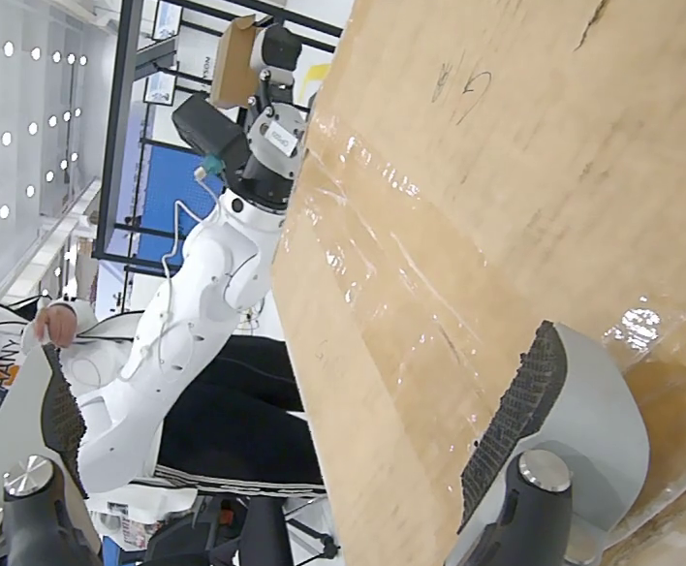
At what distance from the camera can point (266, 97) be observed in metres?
0.442

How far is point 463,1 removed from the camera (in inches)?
7.81

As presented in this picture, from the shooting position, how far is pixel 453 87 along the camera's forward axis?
197mm

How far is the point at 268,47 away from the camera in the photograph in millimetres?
426

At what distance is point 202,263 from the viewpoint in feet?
1.582

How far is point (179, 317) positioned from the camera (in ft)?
1.688

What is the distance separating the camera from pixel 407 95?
23.1 cm

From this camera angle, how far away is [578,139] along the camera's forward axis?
0.457 ft
